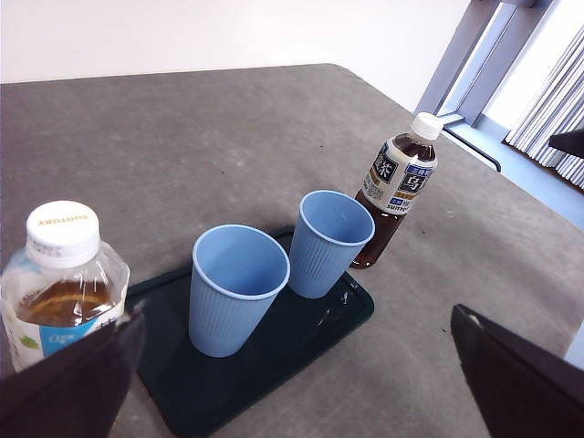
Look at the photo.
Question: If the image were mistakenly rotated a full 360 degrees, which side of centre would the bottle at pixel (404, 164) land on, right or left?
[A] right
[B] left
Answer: A

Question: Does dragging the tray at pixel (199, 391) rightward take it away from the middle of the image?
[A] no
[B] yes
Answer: A

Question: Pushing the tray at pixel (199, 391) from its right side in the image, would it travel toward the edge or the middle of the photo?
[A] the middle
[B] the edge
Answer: B

